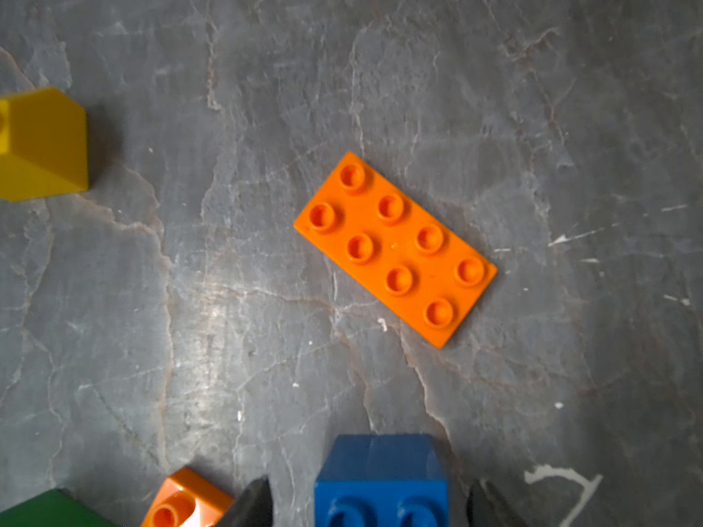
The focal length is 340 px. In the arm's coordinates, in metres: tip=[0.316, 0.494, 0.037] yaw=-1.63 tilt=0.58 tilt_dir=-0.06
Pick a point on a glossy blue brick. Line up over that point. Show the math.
Glossy blue brick: at (381, 518)
Spot straight below the gripper: (377, 496)
Error right in the image ≈ 0.001 m
Error up in the image ≈ 0.004 m
Image right, in the arm's axes = (cos(yaw), sin(yaw)) = (cos(-1.63), sin(-1.63)) = (-0.059, -0.998)
Image up, in the arm's axes = (-sin(yaw), cos(yaw)) = (0.998, -0.059)
Move = error right · image right + error up · image up = 0.001 · (-0.059, -0.998) + 0.004 · (0.998, -0.059) = (0.004, -0.001) m
Target = tip + move = (0.316, 0.494) + (0.004, -0.001) = (0.320, 0.493) m
Length of the move = √(0.004² + (-0.001)²) = 0.004 m
Lined up before the move (within 0.02 m)? 0.004 < 0.02, so yes
